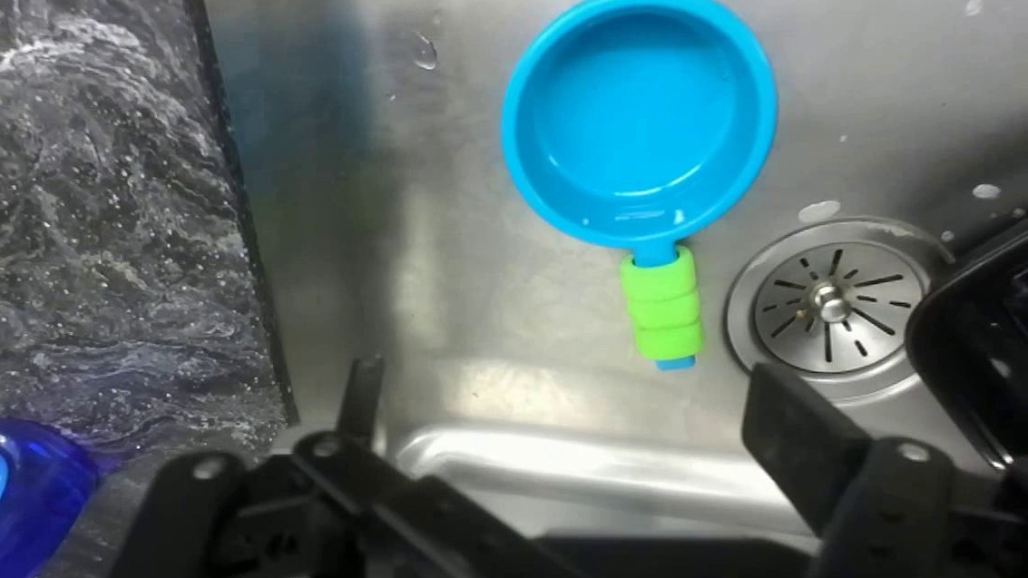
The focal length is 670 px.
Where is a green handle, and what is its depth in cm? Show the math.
Position in the image: (662, 298)
Opposite edges: (628, 312), (699, 298)
Size in pixels = √((699 − 628)² + (312 − 298)²) = 72 px
Physical size ≈ 3.6 cm
Depth = focal length × physical size ÷ size in pixels = 670 × 3.6 ÷ 72 = 33.5 cm
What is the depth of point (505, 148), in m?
0.318
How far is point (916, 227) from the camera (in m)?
0.338
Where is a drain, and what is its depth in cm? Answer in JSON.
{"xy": [828, 289], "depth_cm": 37.1}
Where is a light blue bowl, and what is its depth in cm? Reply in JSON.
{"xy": [642, 97], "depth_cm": 32.6}
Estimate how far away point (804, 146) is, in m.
0.329
